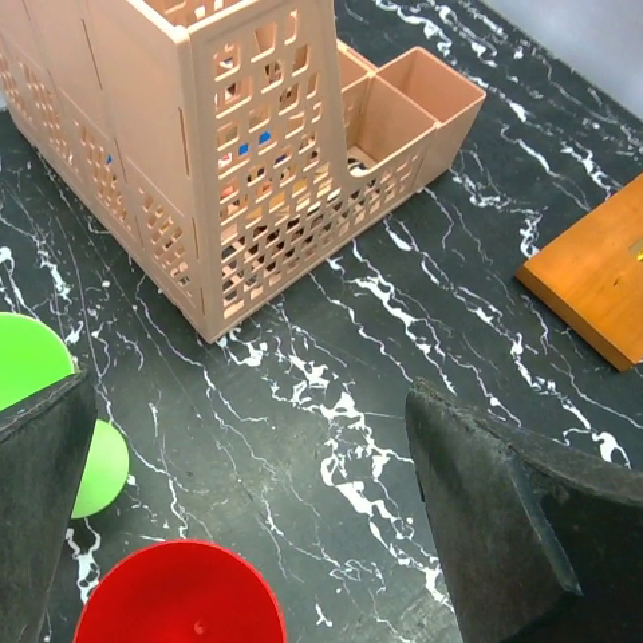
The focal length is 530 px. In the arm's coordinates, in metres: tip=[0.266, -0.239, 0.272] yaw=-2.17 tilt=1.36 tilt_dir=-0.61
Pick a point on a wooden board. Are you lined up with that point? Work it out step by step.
Wooden board: at (622, 302)
Going straight down, the gripper lands at: (232, 520)
Offset right in the picture ≈ 0.328 m
Offset up in the picture ≈ 0.176 m
Picture right, in the arm's axes = (cos(yaw), sin(yaw)) = (cos(-2.17), sin(-2.17)) = (-0.564, -0.826)
Picture up, in the arm's axes = (-sin(yaw), cos(yaw)) = (0.826, -0.564)
Move = offset right * picture right + offset up * picture up = 0.328 * (-0.564, -0.826) + 0.176 * (0.826, -0.564) = (-0.040, -0.370) m
Goal = tip + move = (0.266, -0.239) + (-0.040, -0.370) = (0.226, -0.609) m
Length of the move = sqrt((-0.040)^2 + (-0.370)^2) = 0.372 m
Lined up (within 0.02 m)? 0.372 >= 0.02, so no
